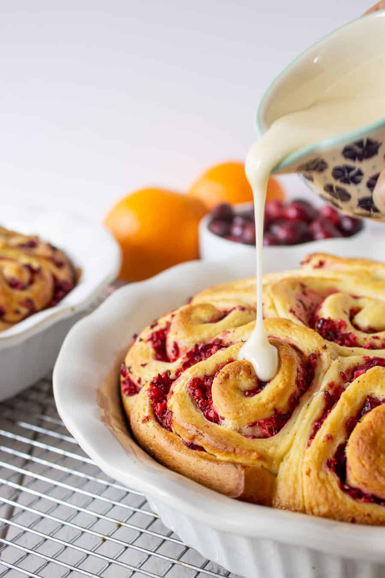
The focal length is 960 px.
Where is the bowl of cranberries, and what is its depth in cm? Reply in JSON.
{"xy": [276, 226], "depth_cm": 62.3}
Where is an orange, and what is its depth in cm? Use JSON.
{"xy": [155, 231], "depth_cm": 64.5}
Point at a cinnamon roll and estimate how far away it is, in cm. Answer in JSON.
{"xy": [229, 409], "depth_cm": 42.8}
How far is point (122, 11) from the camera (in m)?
0.728
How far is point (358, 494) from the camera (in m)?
0.408
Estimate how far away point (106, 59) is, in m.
0.756
